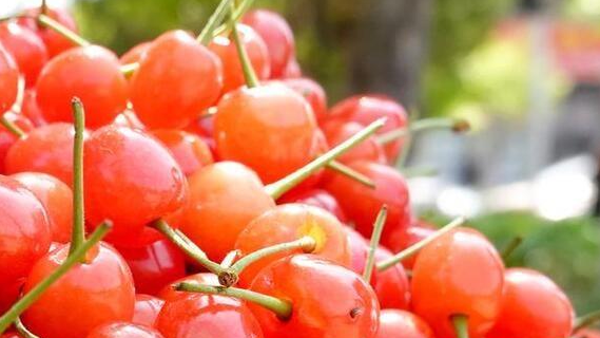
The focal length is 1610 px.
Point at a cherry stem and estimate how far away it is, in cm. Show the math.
Position in the image: (78, 175)
Endpoints: (76, 247), (78, 98)
Size in the image = sqrt((78 - 76)**2 + (247 - 98)**2) = 149 px
Real size ~ 2.2 cm
Depth = focal length * real size / size in the image = 1610 * 2.2 / 149 = 23.8 cm
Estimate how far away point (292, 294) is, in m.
0.24
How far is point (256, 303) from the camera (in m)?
0.25
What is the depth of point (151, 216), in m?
0.26
